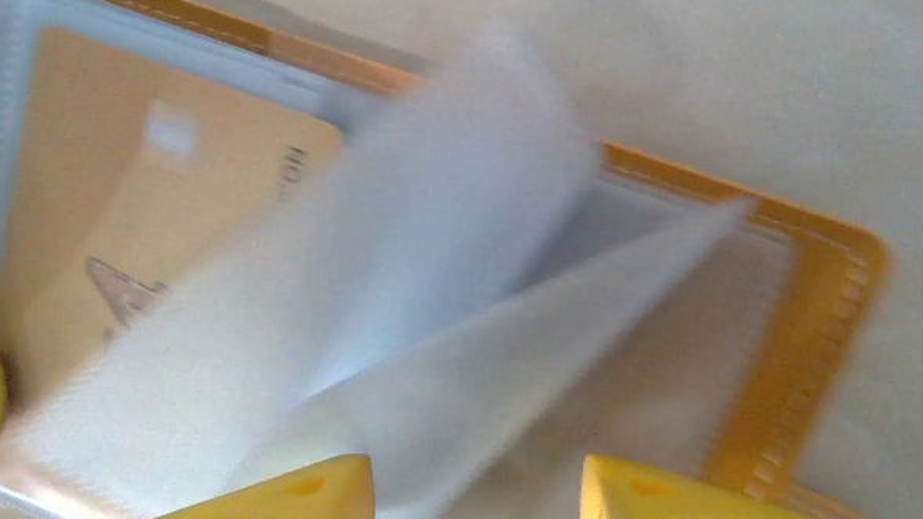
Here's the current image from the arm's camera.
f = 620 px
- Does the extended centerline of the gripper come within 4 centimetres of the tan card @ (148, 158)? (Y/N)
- N
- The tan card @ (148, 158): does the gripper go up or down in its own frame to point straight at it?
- up
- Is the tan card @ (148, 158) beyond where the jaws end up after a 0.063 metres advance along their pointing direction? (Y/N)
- N
